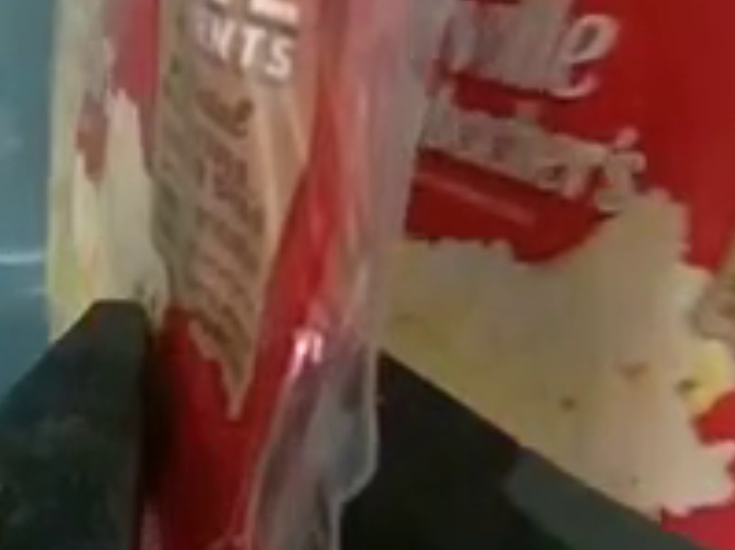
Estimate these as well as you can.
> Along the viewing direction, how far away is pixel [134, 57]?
9.7 centimetres
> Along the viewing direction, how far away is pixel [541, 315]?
12.3 centimetres
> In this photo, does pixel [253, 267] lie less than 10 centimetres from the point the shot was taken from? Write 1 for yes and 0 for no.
1
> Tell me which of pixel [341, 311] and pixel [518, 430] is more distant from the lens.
pixel [518, 430]
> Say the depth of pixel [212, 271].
8.0 centimetres
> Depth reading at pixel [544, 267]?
12.3 centimetres
